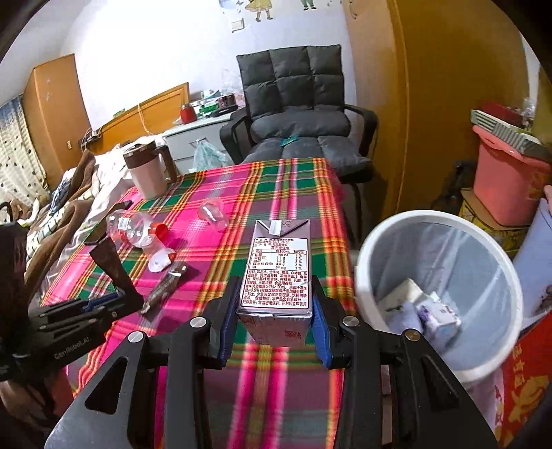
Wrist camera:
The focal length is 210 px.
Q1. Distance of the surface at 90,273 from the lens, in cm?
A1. 28.3 cm

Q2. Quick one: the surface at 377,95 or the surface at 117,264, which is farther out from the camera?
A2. the surface at 377,95

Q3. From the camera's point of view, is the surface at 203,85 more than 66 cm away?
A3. yes

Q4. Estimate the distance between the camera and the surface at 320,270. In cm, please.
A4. 22.3 cm

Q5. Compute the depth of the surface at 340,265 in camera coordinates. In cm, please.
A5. 22.4 cm

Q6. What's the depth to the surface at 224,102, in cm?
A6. 91.1 cm

